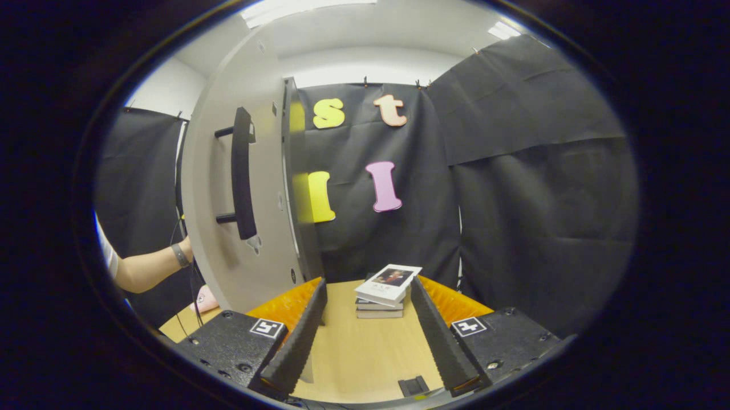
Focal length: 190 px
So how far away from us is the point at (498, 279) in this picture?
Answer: about 61.7 cm
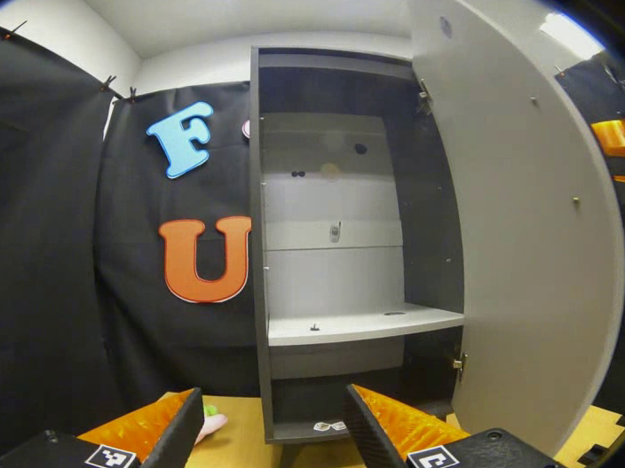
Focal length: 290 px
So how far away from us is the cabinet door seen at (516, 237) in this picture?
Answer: about 31.6 cm
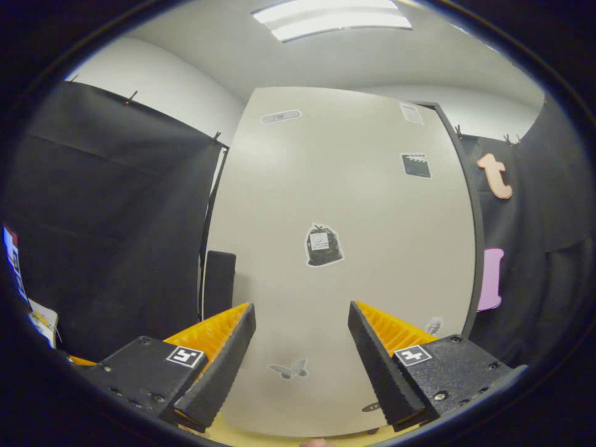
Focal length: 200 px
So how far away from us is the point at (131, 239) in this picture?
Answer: about 43.7 cm
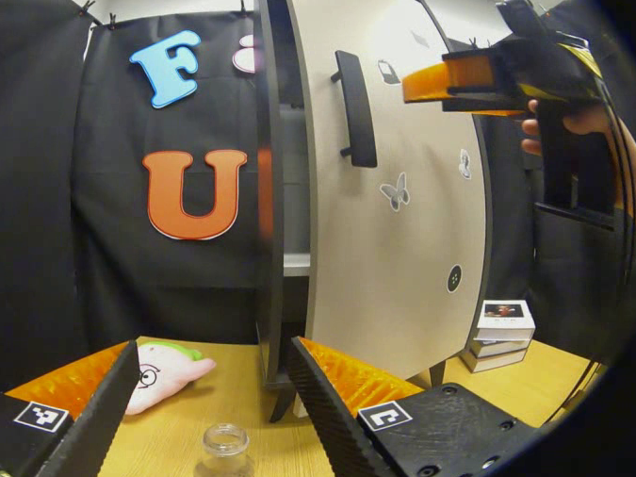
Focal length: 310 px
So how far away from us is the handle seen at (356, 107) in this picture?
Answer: about 35.7 cm
